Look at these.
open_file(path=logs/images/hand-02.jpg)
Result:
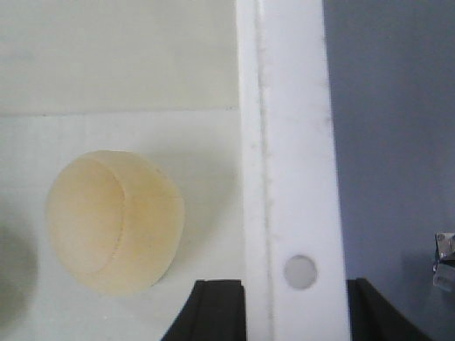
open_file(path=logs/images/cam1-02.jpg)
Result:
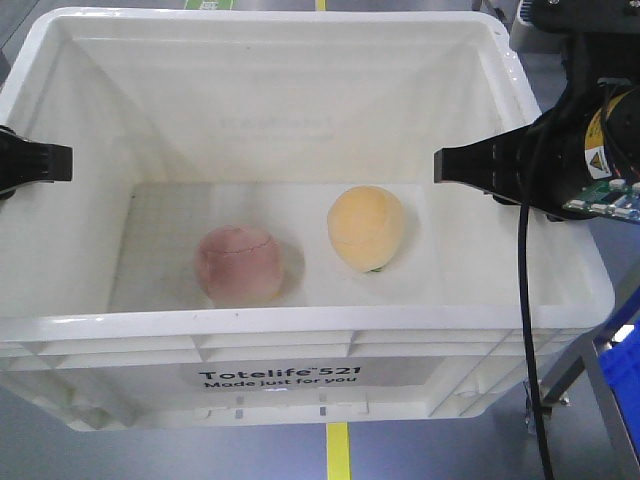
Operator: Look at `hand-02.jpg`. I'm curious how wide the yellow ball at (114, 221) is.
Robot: Looks like 8.8 cm.
